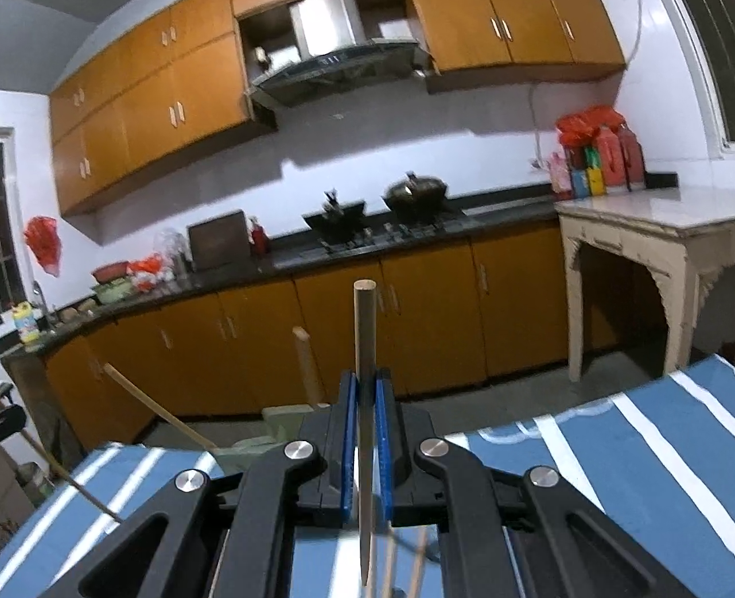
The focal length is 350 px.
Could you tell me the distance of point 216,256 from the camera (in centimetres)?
202.9

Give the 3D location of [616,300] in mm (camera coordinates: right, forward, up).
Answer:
(1189, 1391, -16)

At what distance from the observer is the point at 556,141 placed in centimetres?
172.0

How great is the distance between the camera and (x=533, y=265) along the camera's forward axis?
1386 millimetres

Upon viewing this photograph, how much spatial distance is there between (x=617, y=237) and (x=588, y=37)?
1307mm

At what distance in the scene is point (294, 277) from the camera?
149.8 centimetres

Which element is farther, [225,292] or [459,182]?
[459,182]

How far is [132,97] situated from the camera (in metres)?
1.480

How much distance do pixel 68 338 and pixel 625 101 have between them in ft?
10.663

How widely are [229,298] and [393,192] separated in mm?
904

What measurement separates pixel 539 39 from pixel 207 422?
271.8 cm

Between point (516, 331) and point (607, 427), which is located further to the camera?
point (516, 331)

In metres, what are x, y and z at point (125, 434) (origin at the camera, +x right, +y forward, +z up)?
(-1.354, 1.541, -0.769)

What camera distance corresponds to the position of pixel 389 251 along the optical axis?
143.2 cm

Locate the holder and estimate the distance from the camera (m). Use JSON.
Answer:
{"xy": [284, 423], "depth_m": 0.363}

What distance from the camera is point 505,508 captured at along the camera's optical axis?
0.064 meters

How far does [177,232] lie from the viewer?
2.056m

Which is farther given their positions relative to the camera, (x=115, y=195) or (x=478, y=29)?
(x=115, y=195)
